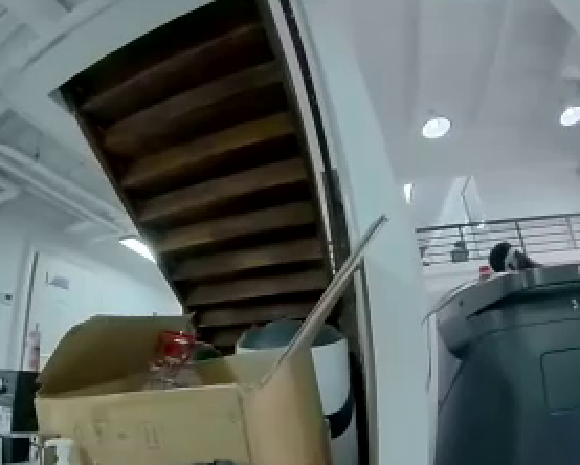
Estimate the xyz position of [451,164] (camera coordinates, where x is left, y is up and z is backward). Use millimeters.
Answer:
(-2797, 1241, -5581)

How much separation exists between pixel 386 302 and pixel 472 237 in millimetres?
5952

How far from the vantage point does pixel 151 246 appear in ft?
7.214

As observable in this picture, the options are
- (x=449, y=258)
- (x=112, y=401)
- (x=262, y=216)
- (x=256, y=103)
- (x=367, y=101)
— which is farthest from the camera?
(x=449, y=258)

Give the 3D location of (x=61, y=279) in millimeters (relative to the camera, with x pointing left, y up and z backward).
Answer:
(2216, -372, -2578)

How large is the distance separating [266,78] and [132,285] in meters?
3.008

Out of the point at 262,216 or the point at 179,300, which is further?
the point at 179,300

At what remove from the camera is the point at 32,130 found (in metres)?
1.814

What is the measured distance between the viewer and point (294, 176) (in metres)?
1.876

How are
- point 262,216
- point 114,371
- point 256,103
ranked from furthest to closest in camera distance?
point 262,216, point 256,103, point 114,371

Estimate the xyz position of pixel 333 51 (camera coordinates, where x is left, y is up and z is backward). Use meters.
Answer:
(-0.144, 0.539, -0.946)

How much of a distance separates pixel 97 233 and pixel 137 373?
2.541 meters

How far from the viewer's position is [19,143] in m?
1.814

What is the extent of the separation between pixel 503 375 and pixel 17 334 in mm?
3127

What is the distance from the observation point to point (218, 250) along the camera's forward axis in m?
2.282

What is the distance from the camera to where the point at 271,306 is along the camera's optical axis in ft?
8.097

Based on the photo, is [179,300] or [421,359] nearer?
[421,359]

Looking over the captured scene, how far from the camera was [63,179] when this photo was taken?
2.055 metres

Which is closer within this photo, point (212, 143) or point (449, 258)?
point (212, 143)

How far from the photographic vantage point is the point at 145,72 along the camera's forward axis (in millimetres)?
1562

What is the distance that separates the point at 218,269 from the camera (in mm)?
2266

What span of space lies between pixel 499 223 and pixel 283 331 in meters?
5.651

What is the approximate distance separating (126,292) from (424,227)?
17.901 ft
